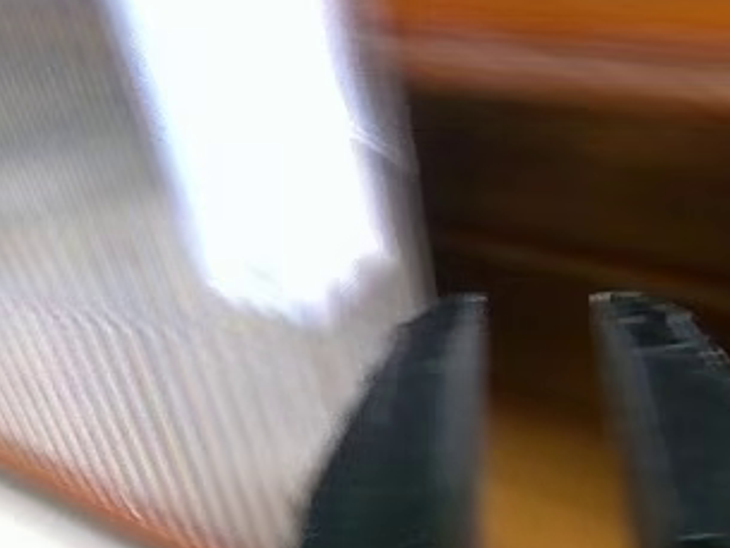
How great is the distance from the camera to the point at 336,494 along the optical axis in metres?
0.082

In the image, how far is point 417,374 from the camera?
0.099 m

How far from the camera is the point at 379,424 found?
3.56 inches

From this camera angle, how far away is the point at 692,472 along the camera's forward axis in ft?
0.258

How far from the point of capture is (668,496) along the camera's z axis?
0.077 metres
